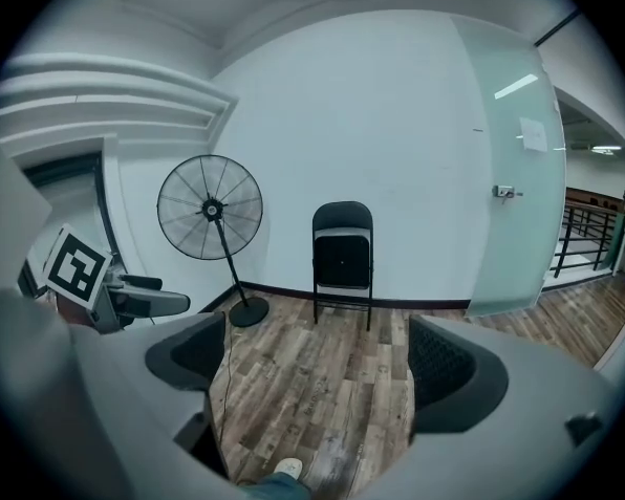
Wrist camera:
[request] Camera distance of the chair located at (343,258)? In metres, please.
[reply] 1.159 metres
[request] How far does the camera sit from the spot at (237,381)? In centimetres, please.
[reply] 84.7 centimetres
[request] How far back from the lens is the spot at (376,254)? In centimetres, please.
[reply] 117.6 centimetres
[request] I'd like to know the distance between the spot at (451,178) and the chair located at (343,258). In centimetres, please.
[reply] 94.2 centimetres
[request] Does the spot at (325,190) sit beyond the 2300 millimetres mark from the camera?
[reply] no
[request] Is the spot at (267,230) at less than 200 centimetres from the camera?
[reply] yes
